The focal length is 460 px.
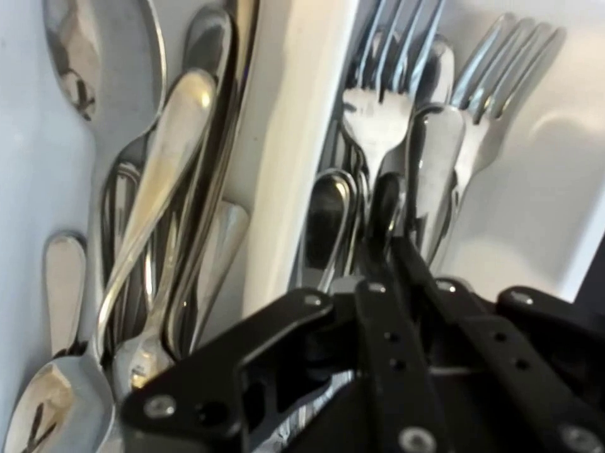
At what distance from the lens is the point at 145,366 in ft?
0.534

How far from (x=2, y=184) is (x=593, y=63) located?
18.4 centimetres

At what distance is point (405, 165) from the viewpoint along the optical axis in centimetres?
17.5

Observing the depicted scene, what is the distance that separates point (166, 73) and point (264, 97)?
0.103ft

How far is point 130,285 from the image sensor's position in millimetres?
164

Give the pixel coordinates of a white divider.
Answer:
[297, 126]

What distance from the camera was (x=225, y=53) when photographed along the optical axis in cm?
14.7

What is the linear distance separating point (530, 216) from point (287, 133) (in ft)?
0.303

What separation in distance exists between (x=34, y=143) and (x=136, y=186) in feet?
0.103

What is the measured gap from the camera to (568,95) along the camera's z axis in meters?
0.157

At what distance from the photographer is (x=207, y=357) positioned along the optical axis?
0.325 ft

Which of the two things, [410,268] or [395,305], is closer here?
[395,305]

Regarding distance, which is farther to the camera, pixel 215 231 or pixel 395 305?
pixel 215 231

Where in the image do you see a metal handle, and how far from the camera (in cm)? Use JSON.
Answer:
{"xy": [436, 157], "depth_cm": 17.4}

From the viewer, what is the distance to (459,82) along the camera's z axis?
0.550ft

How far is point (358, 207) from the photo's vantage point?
6.90 inches

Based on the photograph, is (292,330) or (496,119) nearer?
(292,330)

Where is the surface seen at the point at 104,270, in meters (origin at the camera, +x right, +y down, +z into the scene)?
(-0.069, 0.015, 0.163)

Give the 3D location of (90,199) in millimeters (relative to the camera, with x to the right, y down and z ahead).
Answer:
(-72, -9, 158)
